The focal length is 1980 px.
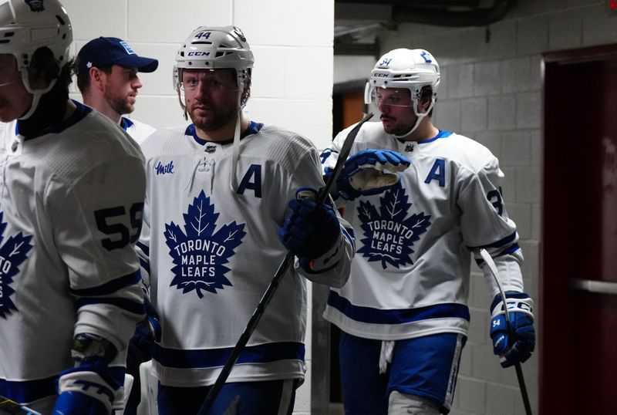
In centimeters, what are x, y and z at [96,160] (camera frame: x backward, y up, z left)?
(-343, 8, 37)

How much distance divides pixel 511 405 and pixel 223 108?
505 cm

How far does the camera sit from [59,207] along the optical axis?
3.36 m

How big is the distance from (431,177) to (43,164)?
281 centimetres

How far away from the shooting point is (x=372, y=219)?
239 inches

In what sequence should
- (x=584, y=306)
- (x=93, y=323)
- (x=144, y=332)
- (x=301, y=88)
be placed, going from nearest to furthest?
1. (x=93, y=323)
2. (x=144, y=332)
3. (x=301, y=88)
4. (x=584, y=306)

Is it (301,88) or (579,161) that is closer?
(301,88)

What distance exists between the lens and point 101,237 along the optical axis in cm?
341

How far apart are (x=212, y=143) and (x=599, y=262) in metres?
4.63

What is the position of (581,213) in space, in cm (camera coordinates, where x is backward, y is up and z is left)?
(-942, -3, -130)

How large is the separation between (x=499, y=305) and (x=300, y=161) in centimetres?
149

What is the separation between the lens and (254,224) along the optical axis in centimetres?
472

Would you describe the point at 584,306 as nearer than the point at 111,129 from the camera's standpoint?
No

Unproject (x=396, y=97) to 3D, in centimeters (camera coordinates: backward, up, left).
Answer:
(-631, 35, -28)

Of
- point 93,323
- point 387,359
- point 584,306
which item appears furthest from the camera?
point 584,306

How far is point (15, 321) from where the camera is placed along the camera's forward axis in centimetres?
346

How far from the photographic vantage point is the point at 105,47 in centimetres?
656

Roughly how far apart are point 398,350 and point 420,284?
211mm

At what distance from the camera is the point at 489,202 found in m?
6.05

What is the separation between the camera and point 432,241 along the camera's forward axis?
601 cm

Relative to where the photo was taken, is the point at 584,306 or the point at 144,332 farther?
the point at 584,306

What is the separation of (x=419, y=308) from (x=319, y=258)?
4.50 ft

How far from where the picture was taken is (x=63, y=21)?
11.7ft
